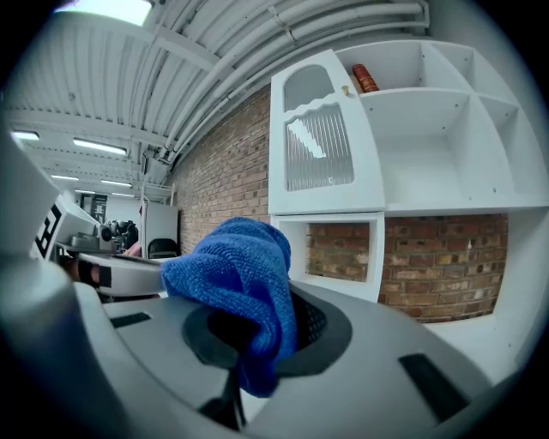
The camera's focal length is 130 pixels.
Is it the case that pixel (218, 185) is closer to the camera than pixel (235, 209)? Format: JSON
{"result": false}

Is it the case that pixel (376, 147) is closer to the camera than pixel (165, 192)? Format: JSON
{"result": true}

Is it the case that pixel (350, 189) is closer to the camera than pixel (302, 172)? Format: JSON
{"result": true}

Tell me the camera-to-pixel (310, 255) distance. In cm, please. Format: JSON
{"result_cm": 62.6}

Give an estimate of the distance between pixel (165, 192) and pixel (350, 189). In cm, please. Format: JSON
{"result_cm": 315.1}

